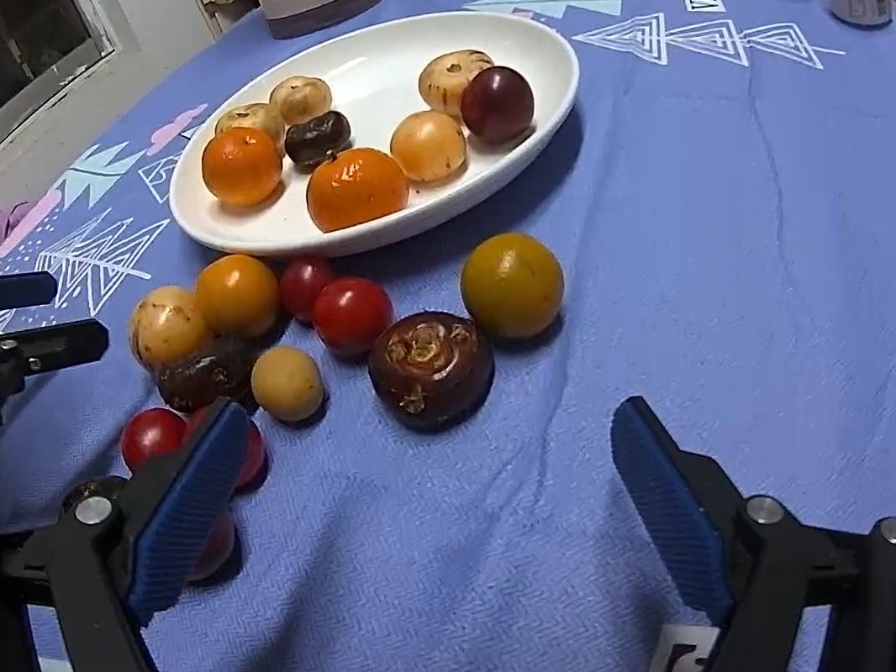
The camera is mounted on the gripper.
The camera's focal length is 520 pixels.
Input: Jaw opening for the dark brown fruit seen at (429, 365) (meters)? Tell me briefly.
Output: Around 0.040 m across.
Input: Camera distance of the dark brown fruit seen at (429, 365) (meters)? Tell me briefly.
Output: About 0.167 m.
